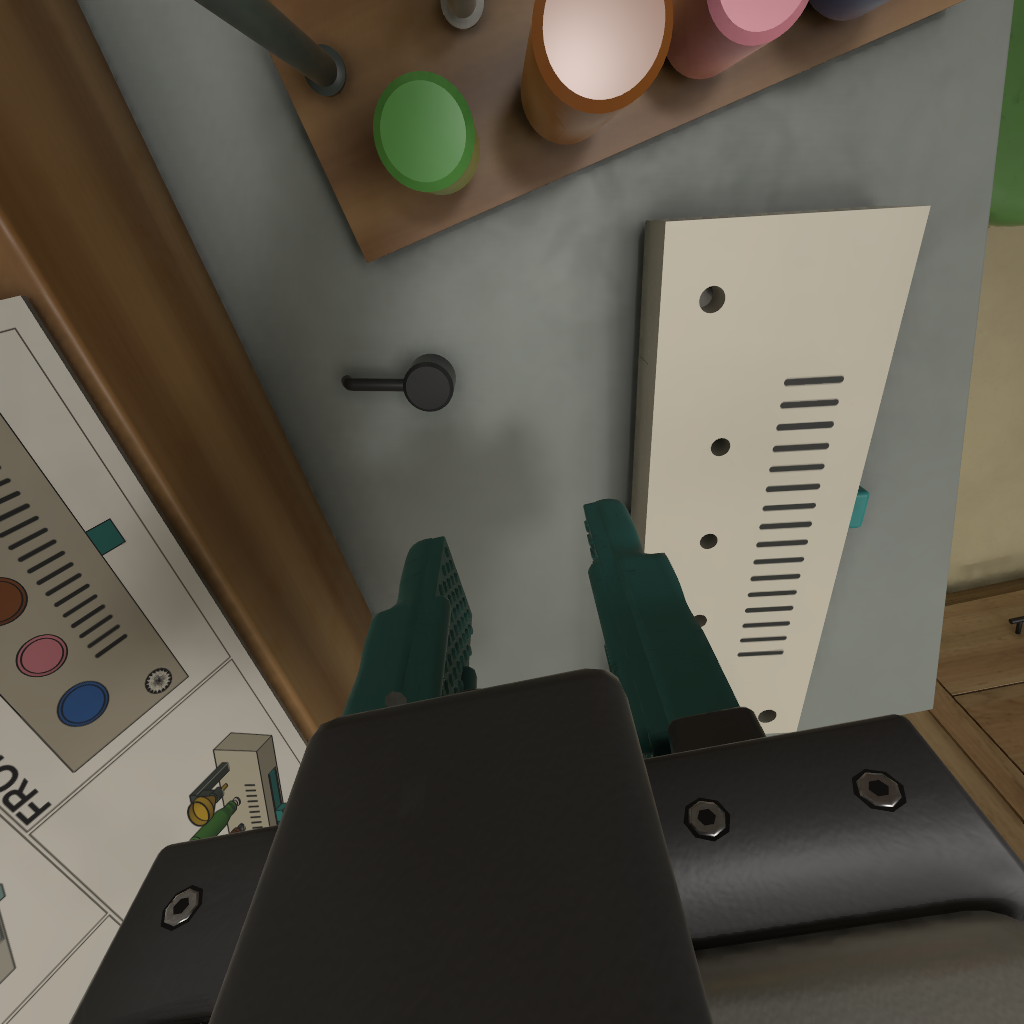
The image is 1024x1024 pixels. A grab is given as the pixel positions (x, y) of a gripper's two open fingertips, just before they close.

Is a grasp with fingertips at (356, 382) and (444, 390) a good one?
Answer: No

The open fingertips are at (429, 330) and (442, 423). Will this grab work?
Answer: Yes

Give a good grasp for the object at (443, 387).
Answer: [[407, 345], [422, 415]]

